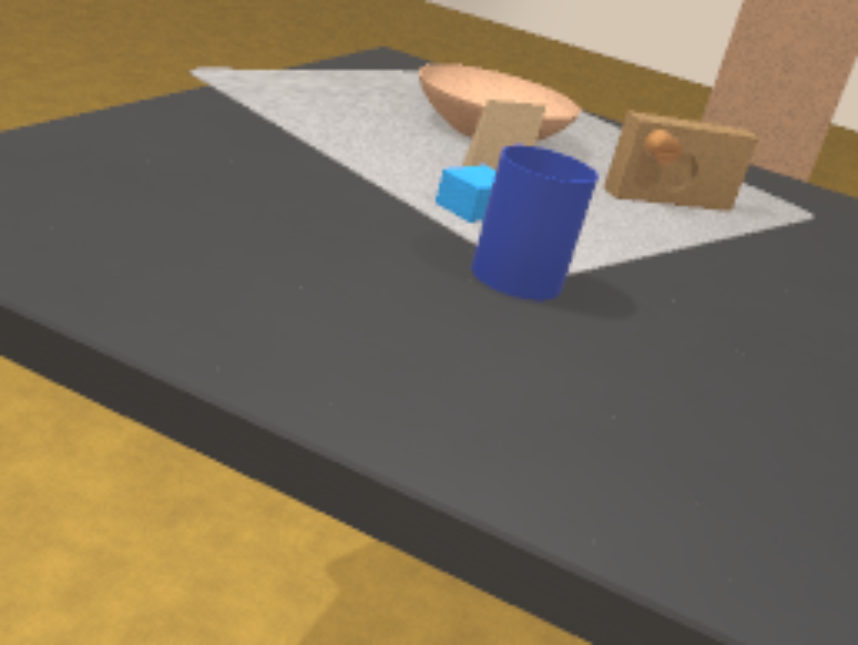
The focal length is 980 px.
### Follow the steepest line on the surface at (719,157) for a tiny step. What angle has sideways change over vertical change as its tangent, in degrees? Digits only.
0

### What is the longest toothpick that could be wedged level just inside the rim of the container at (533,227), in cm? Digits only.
5.3

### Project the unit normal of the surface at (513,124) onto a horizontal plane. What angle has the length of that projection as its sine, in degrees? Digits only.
90

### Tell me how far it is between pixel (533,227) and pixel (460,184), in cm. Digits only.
11.7

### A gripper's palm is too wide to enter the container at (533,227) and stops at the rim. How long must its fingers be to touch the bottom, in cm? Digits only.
6.5

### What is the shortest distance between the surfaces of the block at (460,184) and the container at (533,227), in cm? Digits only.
5.0

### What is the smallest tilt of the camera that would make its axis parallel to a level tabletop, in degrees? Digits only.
27

